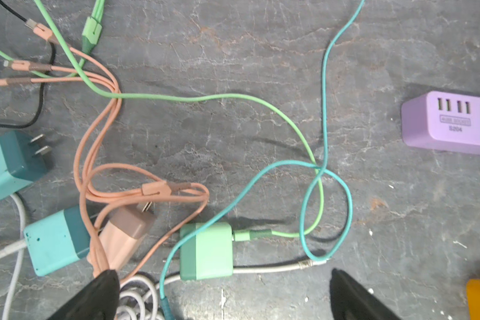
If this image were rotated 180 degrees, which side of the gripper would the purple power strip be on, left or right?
Left.
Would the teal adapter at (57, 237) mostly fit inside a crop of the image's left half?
Yes.
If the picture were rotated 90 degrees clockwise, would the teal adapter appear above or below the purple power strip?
Above.
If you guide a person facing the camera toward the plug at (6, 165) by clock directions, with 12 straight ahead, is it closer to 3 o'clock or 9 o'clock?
3 o'clock.
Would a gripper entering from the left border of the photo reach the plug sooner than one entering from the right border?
Yes.
